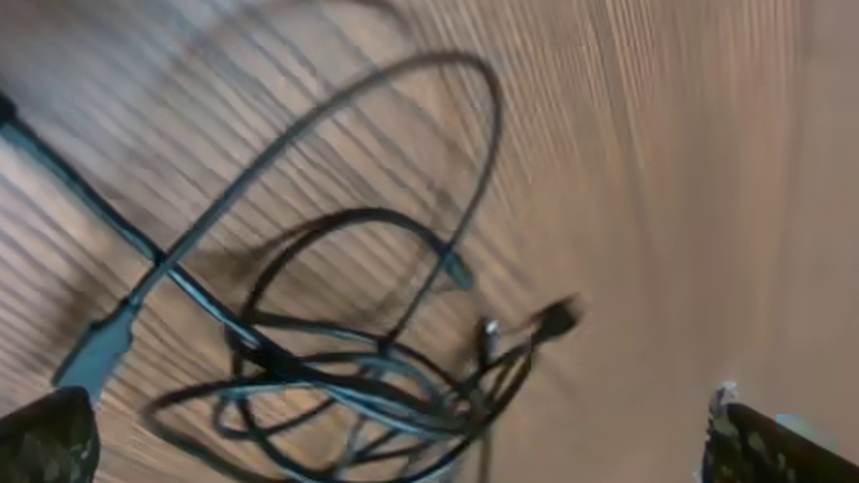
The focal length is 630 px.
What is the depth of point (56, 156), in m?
0.183
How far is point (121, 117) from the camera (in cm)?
18.9
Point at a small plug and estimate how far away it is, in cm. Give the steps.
Location: (91, 363)
Endpoints: (80, 335), (119, 360)
Size in the image = √((119 − 80)² + (360 − 335)²) = 46 px
True size ≈ 1.6 cm
Distance = focal length × true size / size in the image = 630 × 1.6 / 46 = 21.9 cm
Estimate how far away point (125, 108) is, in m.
0.188
